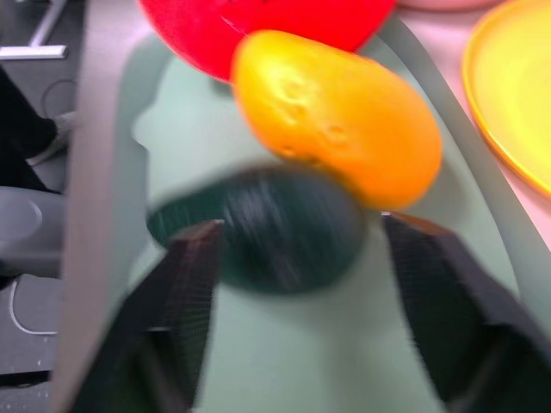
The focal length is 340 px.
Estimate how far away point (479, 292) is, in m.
0.06
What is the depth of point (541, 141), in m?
0.20
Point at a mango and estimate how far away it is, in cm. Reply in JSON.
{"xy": [324, 107], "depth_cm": 14.1}
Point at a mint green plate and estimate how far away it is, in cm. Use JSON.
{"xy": [333, 350], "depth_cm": 14.3}
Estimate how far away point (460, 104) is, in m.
0.21
